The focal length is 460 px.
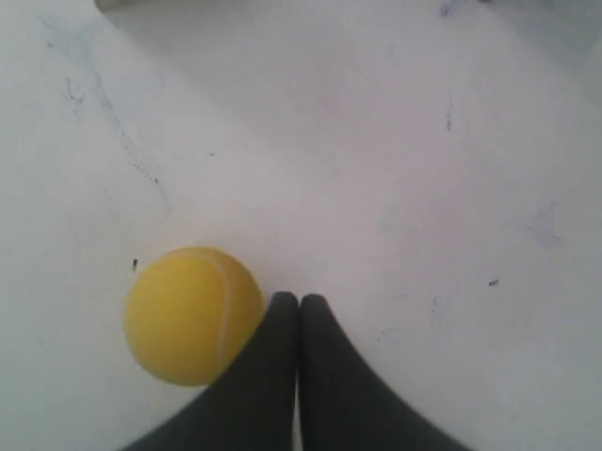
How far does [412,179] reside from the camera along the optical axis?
0.886 ft

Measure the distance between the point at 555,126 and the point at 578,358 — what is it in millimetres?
148

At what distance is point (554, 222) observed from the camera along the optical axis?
29.7 centimetres

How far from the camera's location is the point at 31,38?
0.22 metres

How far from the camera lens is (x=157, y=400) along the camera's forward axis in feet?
0.76

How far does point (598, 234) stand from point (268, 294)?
22.2 cm

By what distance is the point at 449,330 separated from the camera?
276mm

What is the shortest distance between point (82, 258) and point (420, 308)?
18.2 centimetres

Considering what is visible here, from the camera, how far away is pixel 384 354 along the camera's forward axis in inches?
10.41

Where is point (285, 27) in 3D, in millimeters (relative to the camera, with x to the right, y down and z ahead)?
(-8, -108, 251)

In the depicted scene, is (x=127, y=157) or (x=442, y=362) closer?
(x=127, y=157)

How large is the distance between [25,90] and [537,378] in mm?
325

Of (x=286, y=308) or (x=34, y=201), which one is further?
(x=34, y=201)

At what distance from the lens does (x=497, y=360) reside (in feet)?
0.94

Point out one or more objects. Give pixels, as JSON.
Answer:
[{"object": "fuzzy yellow ball", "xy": [193, 316]}]

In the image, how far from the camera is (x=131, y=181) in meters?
0.23

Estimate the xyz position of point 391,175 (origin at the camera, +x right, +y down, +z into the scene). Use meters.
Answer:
(0.052, -0.029, 0.267)
